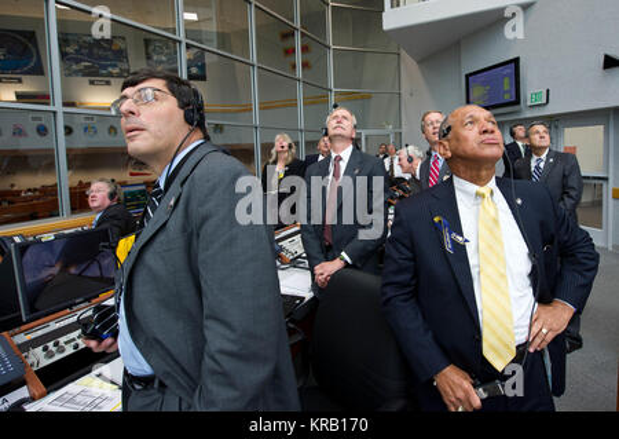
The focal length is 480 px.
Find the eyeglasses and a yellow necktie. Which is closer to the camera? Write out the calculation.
Eyeglasses: pixel (138, 98), depth: about 115.3 cm
Yellow necktie: pixel (494, 286), depth: about 139.0 cm
Comparison: 115.3 < 139.0
Closer to the camera: eyeglasses
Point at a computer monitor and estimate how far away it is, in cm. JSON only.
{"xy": [62, 271], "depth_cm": 184.5}
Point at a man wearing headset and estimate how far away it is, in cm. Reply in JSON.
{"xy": [196, 270], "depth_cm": 105.0}
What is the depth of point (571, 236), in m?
1.554
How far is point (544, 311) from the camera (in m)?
1.458
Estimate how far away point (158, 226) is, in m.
1.050
